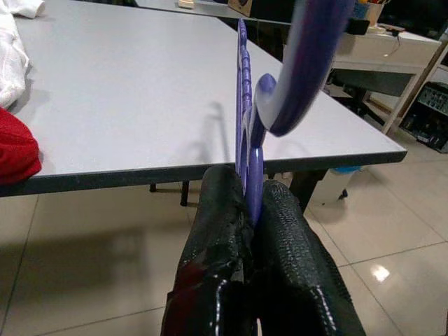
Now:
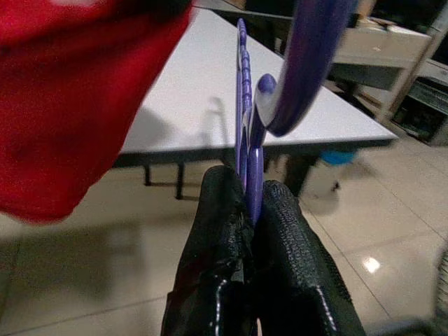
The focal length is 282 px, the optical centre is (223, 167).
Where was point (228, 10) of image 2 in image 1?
[234, 17]
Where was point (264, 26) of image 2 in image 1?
[272, 33]
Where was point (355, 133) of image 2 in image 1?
[361, 146]
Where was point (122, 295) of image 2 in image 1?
[125, 304]
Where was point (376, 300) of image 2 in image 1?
[383, 311]
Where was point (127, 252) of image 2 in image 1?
[131, 259]
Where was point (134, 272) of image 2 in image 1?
[137, 280]
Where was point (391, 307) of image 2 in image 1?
[401, 321]
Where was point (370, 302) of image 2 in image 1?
[377, 313]
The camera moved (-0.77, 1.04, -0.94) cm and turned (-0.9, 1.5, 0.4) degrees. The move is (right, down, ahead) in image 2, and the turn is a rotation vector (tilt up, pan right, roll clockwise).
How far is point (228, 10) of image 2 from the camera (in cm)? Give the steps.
Same point in image 1: (234, 17)
Lens distortion: small
With the camera's turn undone = (234, 17) rotated by (0.9, -1.5, -0.4) degrees = (226, 11)
Shift in x = 226 − 228 = -2 px, too small to triangulate
Estimated depth ≈ 86.0 cm
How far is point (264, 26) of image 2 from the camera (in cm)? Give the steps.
Same point in image 1: (272, 33)
Lens distortion: small
With the camera's turn undone = (272, 33) rotated by (0.9, -1.5, -0.4) degrees = (264, 28)
Shift in y = 28 − 26 = 2 px, too small to triangulate
Estimated depth ≈ 97.5 cm
